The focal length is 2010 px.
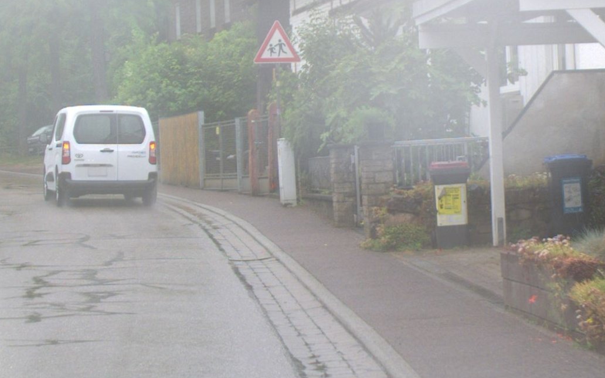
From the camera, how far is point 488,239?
2183 centimetres

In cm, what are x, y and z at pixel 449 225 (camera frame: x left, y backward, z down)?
(-160, -2202, 40)

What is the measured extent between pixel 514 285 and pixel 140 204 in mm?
18280

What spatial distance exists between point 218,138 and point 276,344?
29558 mm

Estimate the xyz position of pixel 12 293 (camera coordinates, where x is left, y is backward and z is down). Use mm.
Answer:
(2577, -17824, 925)

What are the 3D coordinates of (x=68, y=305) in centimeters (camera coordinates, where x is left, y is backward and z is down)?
(191, -1643, 95)

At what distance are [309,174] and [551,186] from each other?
1059 cm

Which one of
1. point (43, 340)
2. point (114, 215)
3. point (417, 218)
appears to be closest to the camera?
point (43, 340)

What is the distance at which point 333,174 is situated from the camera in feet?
99.4

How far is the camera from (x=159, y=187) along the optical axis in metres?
34.9

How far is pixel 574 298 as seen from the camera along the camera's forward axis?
12.9 meters

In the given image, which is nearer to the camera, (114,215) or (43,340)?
(43,340)

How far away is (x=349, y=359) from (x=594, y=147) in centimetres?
1021

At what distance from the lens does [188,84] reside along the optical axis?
2015 inches

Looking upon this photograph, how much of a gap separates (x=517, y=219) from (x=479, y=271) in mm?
2567

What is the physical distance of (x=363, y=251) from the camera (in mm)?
22334

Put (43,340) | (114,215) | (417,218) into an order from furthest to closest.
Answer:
1. (114,215)
2. (417,218)
3. (43,340)

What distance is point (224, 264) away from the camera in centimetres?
2087

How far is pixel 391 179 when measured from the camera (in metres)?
22.8

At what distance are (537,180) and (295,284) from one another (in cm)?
488

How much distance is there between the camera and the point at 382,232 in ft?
75.4
